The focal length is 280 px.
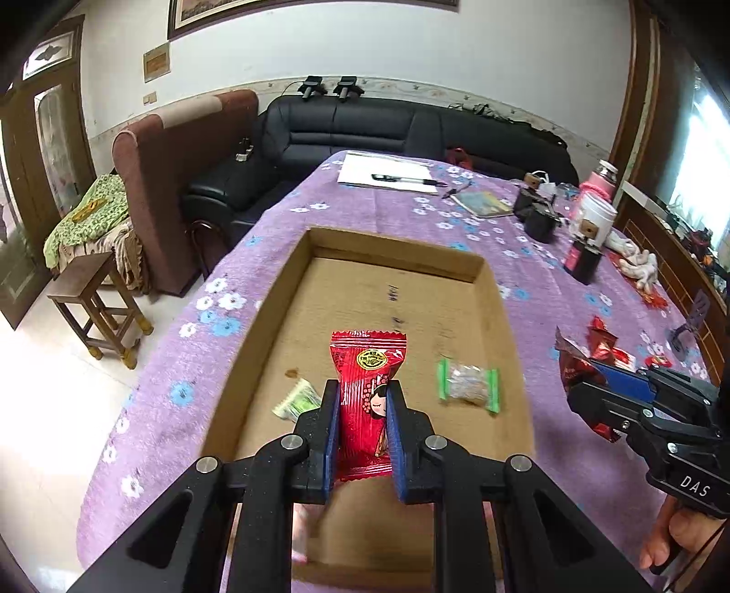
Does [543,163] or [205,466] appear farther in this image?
[543,163]

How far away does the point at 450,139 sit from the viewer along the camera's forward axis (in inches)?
46.65

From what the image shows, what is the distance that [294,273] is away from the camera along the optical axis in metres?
0.274

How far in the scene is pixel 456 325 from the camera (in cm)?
26.4

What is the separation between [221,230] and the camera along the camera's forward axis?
1109 mm

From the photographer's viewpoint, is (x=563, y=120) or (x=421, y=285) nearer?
(x=421, y=285)

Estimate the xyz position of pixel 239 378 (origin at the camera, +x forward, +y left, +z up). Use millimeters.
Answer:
(183, 86, -46)

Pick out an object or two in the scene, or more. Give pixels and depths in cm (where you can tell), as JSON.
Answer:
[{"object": "green-white wrapper", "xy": [297, 402], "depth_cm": 19.2}, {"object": "stool", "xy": [98, 305]}, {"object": "shallow cardboard tray", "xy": [397, 252], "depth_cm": 30.1}]

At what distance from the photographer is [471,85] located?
3.626 ft

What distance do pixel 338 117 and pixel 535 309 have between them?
4.527 feet

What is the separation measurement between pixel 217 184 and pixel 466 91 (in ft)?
4.674

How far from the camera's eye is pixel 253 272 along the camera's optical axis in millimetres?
284

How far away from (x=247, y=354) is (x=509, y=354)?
0.686 ft

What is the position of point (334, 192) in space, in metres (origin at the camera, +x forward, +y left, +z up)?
(0.441, 0.044, 0.206)

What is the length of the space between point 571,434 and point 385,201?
41.9cm

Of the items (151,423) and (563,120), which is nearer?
(151,423)

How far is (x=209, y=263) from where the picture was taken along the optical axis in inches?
49.50

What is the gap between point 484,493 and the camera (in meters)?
0.063
